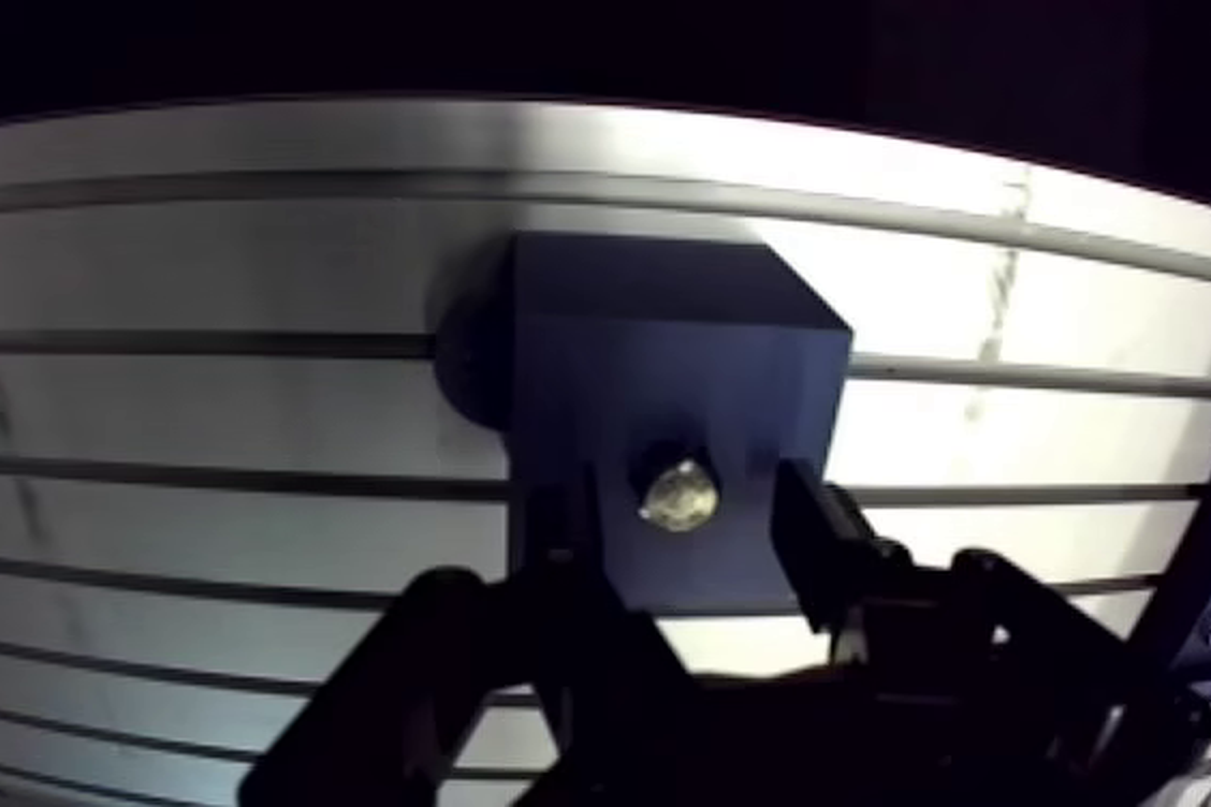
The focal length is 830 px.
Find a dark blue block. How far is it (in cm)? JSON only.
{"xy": [681, 346], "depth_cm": 17.1}
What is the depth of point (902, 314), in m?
0.243
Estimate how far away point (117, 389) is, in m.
0.249
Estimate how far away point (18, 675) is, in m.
0.313
